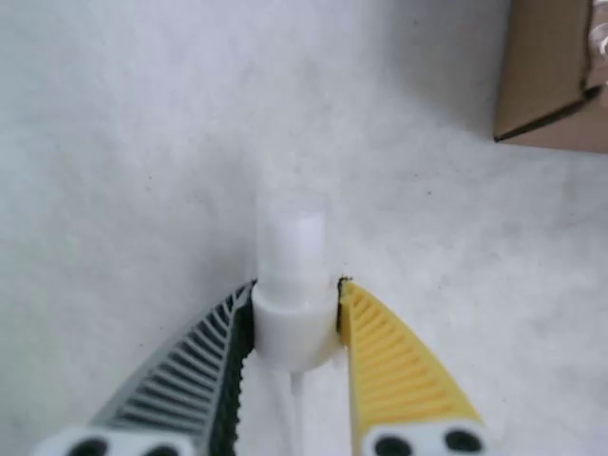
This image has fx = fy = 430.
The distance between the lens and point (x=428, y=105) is 5.9 in.
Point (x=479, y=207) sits 5.8 in from the camera.
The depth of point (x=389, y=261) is 5.8 in.
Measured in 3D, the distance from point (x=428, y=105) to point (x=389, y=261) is 2.2 in.
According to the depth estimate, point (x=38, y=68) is 6.3 in from the camera.
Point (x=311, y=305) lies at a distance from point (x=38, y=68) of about 5.3 in.
